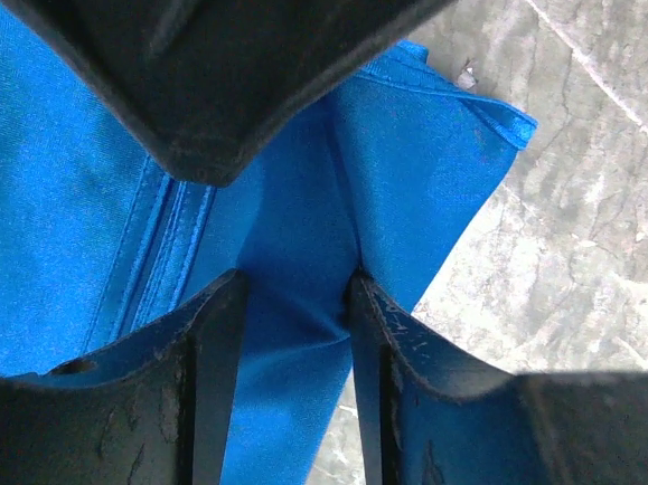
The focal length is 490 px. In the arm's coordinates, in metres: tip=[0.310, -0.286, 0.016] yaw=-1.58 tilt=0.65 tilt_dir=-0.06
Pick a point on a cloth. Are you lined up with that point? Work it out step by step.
Cloth: at (27, 241)
Going straight down, the gripper lands at: (294, 276)
Gap right in the picture ≈ -0.079 m
Gap up in the picture ≈ 0.012 m
Picture right, in the arm's axes = (cos(yaw), sin(yaw)) = (cos(-1.58), sin(-1.58)) = (-0.009, -1.000)
Picture up, in the arm's axes = (-sin(yaw), cos(yaw)) = (1.000, -0.009)
Move = gap right · picture right + gap up · picture up = -0.079 · (-0.009, -1.000) + 0.012 · (1.000, -0.009) = (0.013, 0.079) m
Goal = tip + move = (0.310, -0.286) + (0.013, 0.079) = (0.323, -0.207) m
Length of the move = √(0.013² + 0.079²) = 0.080 m
Lined up (within 0.02 m)? 0.080 ≥ 0.02, so no
